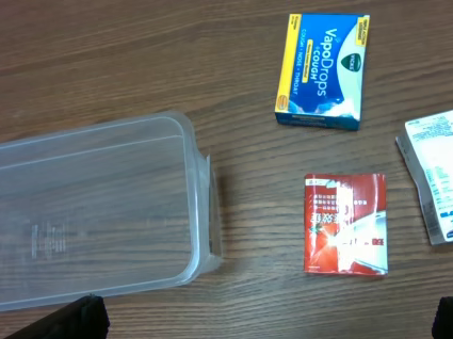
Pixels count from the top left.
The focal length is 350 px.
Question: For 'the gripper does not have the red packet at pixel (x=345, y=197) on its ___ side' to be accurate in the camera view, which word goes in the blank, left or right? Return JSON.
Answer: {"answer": "left"}

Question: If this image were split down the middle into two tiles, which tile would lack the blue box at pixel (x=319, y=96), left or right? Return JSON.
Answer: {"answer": "left"}

